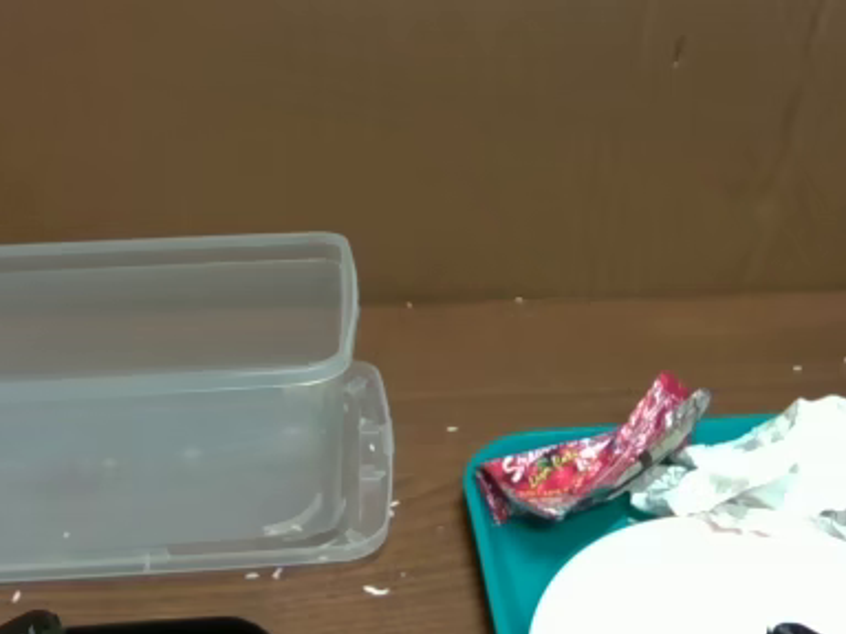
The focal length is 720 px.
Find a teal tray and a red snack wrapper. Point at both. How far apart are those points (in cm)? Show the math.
Teal tray: pixel (525, 547), depth ≈ 34.9 cm
Red snack wrapper: pixel (543, 483), depth ≈ 36.5 cm
Gap across the image ≈ 3.1 cm
Depth gap = 36.5 - 34.9 = 1.6 cm
Straight-line distance = √(gap across the image² + depth gap²) = √(3.1² + 1.6²) = 3.5 cm
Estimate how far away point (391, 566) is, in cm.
34.3
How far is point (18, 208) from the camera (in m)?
0.56
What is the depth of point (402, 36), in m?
0.51
